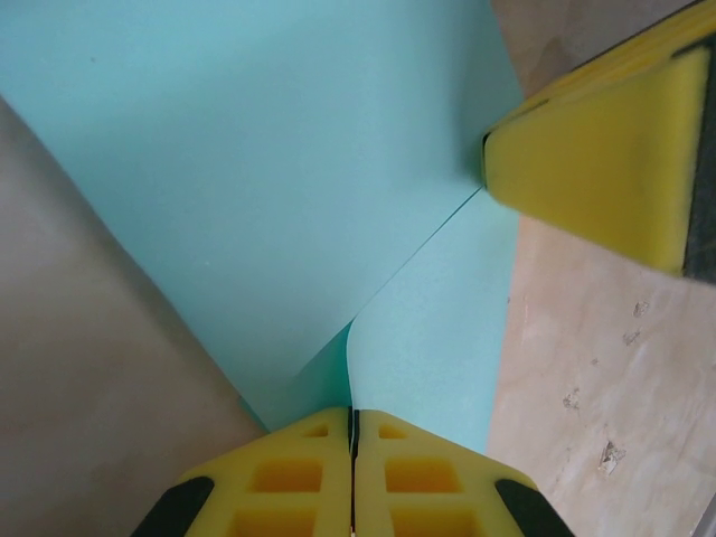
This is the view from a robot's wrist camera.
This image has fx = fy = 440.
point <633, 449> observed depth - 17.2 cm
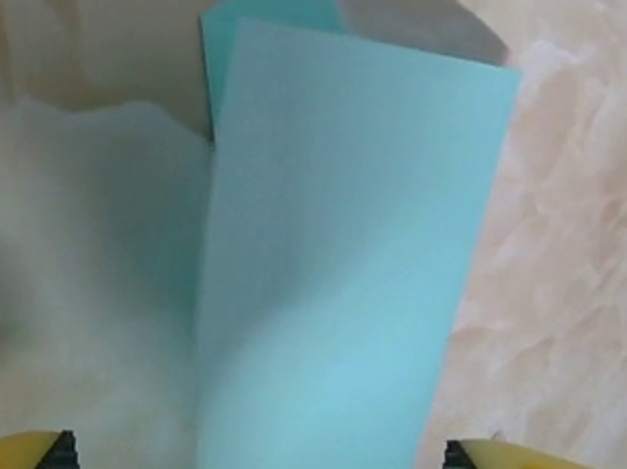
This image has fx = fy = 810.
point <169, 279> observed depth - 12.0 cm
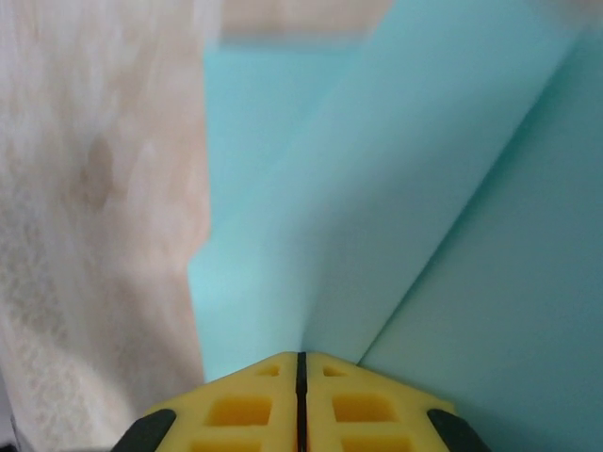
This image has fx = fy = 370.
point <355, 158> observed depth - 7.1 cm
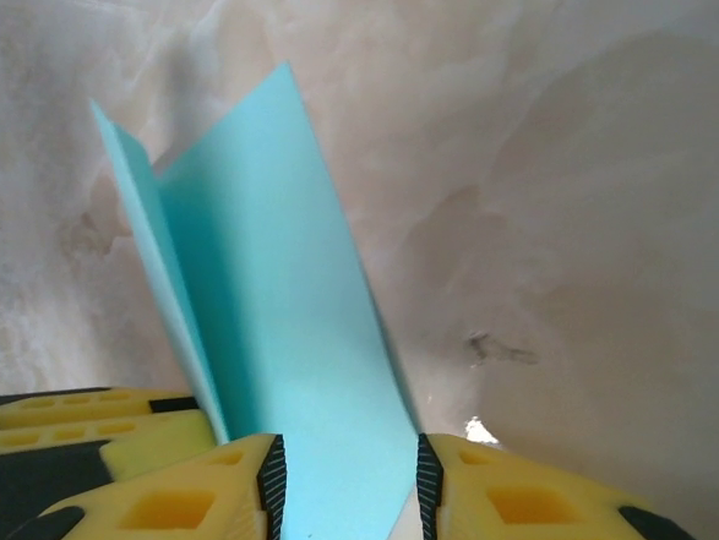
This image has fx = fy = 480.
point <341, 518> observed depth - 13.5 cm
